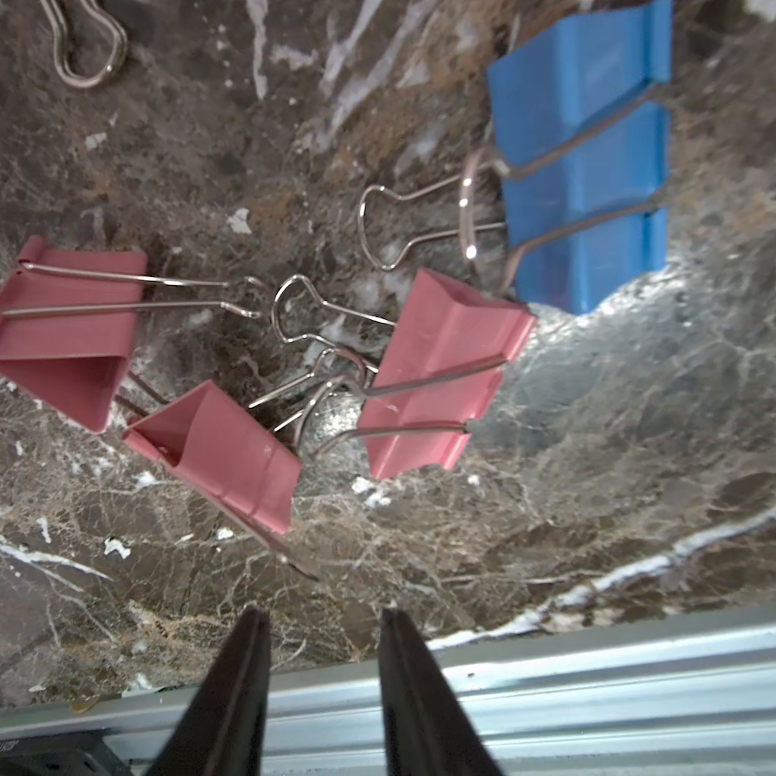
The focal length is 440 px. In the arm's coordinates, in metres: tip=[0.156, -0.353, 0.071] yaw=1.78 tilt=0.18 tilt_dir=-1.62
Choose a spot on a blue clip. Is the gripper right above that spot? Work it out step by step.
Blue clip: pixel (584, 167)
Where the gripper would land: (355, 462)
Offset right in the image ≈ 0.045 m
Offset up in the image ≈ 0.088 m
Image right, in the arm's axes = (cos(yaw), sin(yaw)) = (cos(1.78), sin(1.78)) = (-0.208, 0.978)
Image up, in the arm's axes = (-sin(yaw), cos(yaw)) = (-0.978, -0.208)
Move = offset right * image right + offset up * image up = 0.045 * (-0.208, 0.978) + 0.088 * (-0.978, -0.208) = (-0.095, 0.026) m
Target = tip + move = (0.156, -0.353) + (-0.095, 0.026) = (0.061, -0.327) m
Distance to move = sqrt((-0.095)^2 + 0.026^2) = 0.098 m
Lined up (within 0.02 m)? 0.098 >= 0.02, so no
